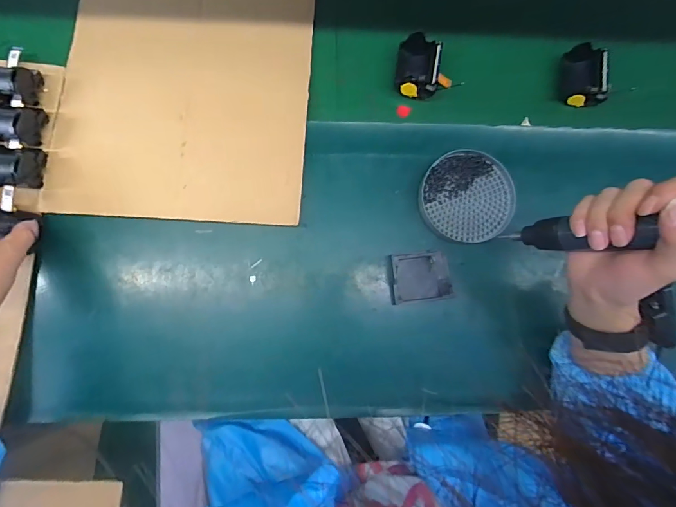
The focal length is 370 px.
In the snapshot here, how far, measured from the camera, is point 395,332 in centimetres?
44.1

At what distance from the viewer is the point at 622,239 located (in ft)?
0.963

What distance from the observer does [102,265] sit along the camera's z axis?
435 millimetres

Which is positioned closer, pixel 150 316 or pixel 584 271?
pixel 584 271

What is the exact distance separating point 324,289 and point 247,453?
26.0cm

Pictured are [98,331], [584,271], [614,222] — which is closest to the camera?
[614,222]

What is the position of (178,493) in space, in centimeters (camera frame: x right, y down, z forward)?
(-28.1, 42.3, 65.0)

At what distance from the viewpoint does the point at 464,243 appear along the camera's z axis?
0.450 metres

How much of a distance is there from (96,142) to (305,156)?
0.252m

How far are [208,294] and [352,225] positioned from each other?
0.191 meters

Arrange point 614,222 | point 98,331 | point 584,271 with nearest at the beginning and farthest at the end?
point 614,222
point 584,271
point 98,331

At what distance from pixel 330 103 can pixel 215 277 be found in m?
0.264

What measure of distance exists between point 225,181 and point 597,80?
0.485 m

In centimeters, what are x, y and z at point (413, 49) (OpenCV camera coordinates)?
(9.8, -26.4, 47.8)

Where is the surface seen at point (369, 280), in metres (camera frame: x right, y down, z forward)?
(0.038, 0.033, 0.446)

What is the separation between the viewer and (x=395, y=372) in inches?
17.29

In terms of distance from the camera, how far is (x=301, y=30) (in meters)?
0.493

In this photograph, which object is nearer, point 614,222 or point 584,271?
point 614,222

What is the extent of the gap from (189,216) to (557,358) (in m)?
0.451

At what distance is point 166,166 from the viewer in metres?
0.444

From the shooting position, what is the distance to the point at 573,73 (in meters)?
0.489

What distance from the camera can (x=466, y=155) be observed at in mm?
461

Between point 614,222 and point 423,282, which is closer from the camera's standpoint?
point 614,222
